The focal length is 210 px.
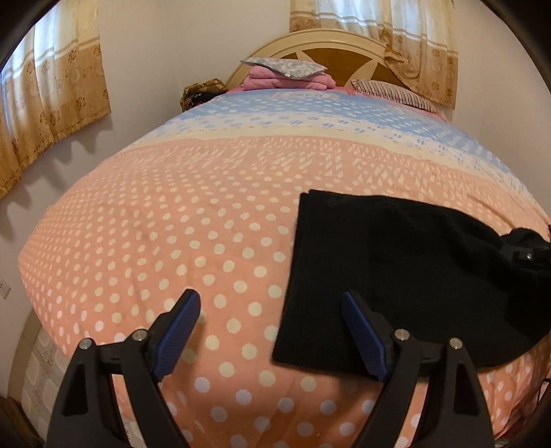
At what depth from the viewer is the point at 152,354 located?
0.200 ft

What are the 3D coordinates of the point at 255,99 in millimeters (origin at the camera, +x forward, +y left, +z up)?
(769, 62, 583)

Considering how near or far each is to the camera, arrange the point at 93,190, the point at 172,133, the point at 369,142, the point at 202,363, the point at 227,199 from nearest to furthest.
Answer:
the point at 202,363 < the point at 227,199 < the point at 93,190 < the point at 369,142 < the point at 172,133

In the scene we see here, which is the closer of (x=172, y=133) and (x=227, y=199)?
(x=227, y=199)

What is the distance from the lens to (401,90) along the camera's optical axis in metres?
1.018

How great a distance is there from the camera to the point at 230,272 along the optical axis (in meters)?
0.154

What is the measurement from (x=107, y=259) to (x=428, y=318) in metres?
0.279

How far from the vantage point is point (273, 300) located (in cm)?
13.8

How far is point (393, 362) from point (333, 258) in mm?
89

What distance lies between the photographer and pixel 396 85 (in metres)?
1.070

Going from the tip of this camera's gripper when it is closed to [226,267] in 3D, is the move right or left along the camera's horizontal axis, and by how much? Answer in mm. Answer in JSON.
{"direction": "left", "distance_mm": 33}

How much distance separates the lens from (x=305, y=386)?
0.323 ft

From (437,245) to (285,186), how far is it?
173mm

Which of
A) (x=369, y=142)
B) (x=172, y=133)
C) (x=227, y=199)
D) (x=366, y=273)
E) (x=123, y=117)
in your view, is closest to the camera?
(x=366, y=273)

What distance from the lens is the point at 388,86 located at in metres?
1.047

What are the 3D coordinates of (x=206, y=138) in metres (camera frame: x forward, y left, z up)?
(0.395, 0.132, 0.204)

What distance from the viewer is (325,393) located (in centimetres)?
9.4

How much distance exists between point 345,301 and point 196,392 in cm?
10.4

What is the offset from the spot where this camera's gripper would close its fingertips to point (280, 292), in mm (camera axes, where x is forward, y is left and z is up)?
(11, -8, -4)

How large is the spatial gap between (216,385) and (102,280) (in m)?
0.142

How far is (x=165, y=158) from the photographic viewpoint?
12.89 inches

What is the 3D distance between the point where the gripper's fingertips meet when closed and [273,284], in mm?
16

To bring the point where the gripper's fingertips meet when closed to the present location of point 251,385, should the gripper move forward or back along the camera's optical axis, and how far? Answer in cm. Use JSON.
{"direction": "back", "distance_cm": 3.1}

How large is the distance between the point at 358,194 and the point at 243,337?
0.644 ft

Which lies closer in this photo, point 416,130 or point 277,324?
point 277,324

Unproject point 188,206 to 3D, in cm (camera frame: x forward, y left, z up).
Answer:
(21.5, 8.8, 3.1)

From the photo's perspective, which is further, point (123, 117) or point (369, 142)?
point (123, 117)
